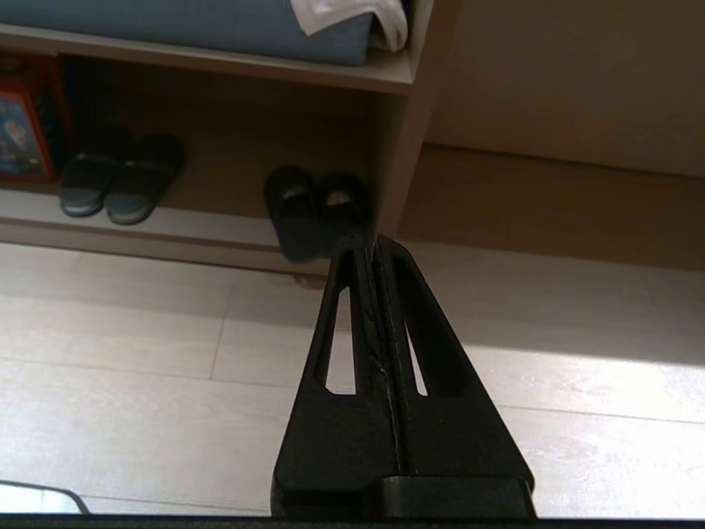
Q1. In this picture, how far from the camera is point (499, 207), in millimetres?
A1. 1189 mm

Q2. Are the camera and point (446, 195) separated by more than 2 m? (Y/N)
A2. N

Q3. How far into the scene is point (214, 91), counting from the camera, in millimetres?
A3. 1182 mm

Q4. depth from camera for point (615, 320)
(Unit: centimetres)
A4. 100.9 cm

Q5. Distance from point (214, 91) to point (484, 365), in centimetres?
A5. 91.3 cm

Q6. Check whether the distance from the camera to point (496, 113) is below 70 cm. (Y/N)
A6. N

